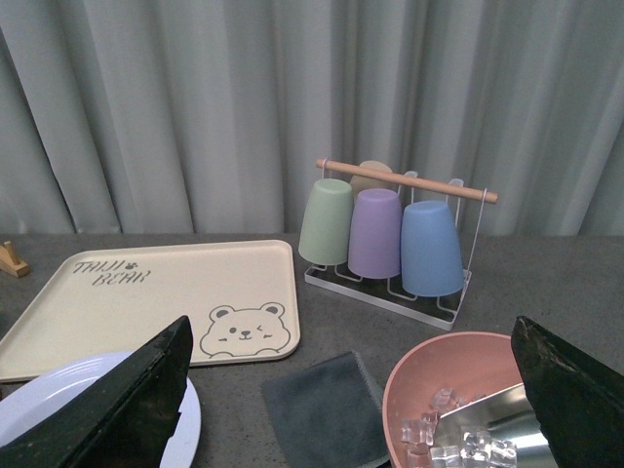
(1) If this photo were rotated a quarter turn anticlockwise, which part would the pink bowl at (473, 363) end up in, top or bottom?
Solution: top
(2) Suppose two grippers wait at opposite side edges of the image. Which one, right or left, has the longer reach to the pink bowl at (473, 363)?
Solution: left
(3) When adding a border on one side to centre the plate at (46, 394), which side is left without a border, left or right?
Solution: right
